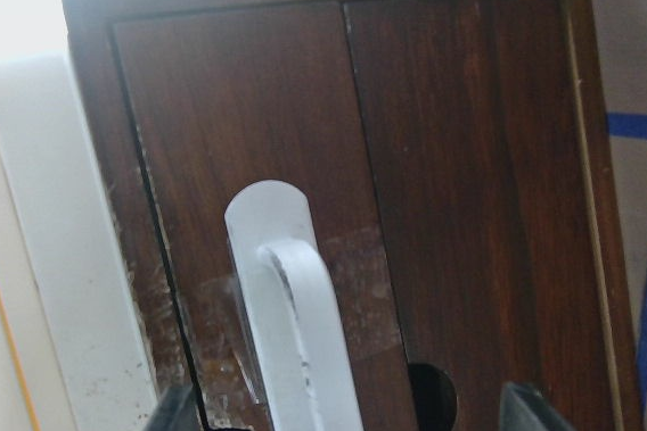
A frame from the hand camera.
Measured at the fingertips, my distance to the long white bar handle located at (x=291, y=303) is 0.031 m.
